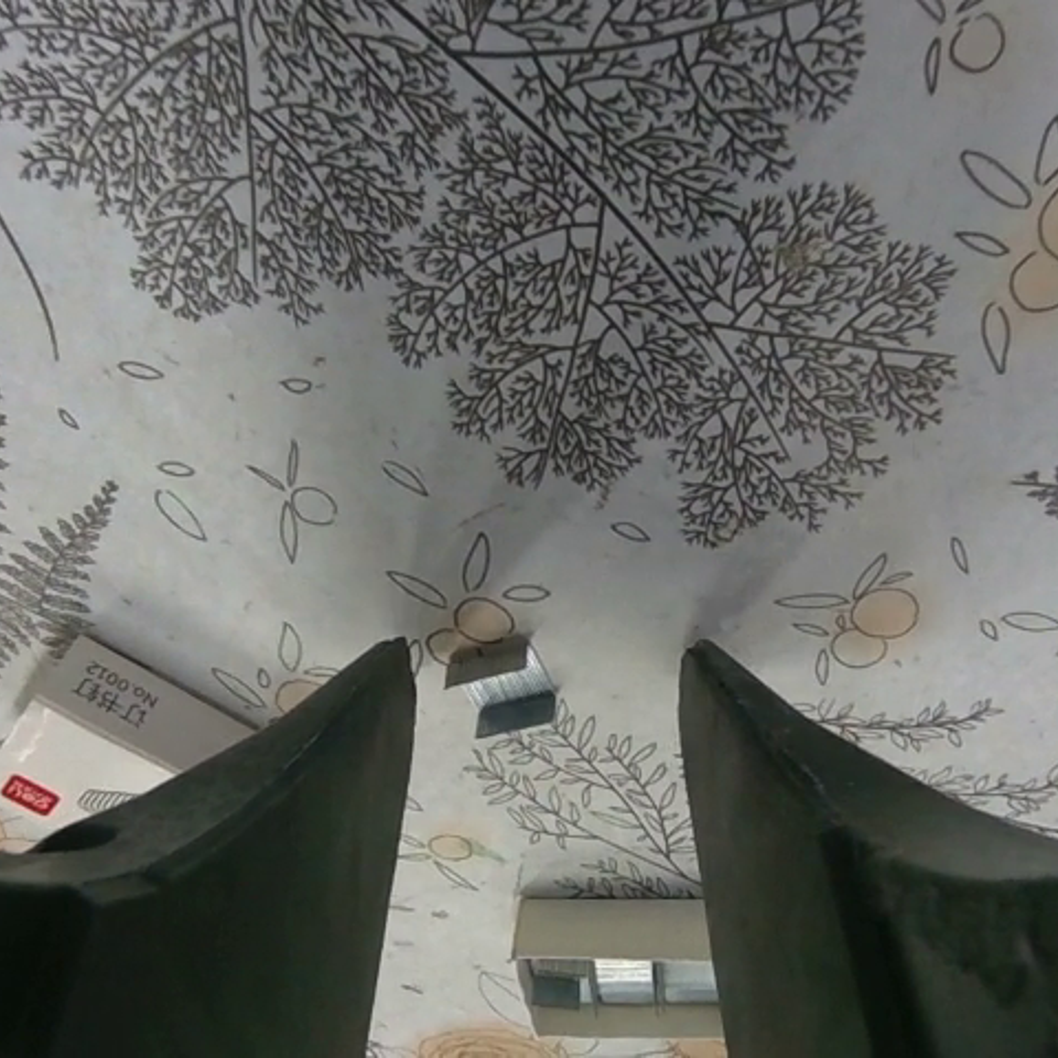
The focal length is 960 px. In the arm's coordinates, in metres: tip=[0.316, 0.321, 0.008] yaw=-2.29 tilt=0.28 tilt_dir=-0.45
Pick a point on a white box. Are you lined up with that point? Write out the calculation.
White box: at (115, 728)
Going straight down, the gripper lands at: (545, 644)
Offset right in the image: about -0.067 m
Offset up in the image: about -0.010 m
Image right, in the arm's axes = (cos(yaw), sin(yaw)) = (cos(-2.29), sin(-2.29)) = (-0.659, -0.752)
Image up, in the arm's axes = (-sin(yaw), cos(yaw)) = (0.752, -0.659)
Move = offset right * image right + offset up * image up = -0.067 * (-0.659, -0.752) + (-0.010) * (0.752, -0.659) = (0.037, 0.057) m
New position = tip + move = (0.316, 0.321) + (0.037, 0.057) = (0.353, 0.378) m
Distance to move = sqrt(0.037^2 + 0.057^2) = 0.068 m
Lined up (within 0.02 m)? 0.068 >= 0.02, so no
